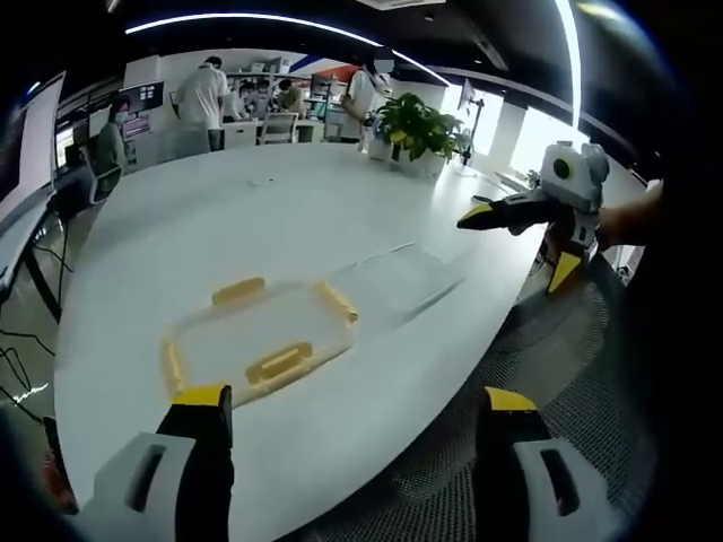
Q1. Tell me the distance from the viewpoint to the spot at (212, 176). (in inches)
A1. 21.9 inches

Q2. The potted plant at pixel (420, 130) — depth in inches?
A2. 28.8 inches

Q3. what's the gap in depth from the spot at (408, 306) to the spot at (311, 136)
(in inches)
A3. 100.7 inches

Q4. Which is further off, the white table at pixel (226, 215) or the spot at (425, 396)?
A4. the white table at pixel (226, 215)

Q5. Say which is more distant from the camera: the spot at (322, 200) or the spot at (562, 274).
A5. the spot at (322, 200)

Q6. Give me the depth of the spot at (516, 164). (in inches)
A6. 146.8 inches

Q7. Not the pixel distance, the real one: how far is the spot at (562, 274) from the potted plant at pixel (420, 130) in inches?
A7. 31.4 inches

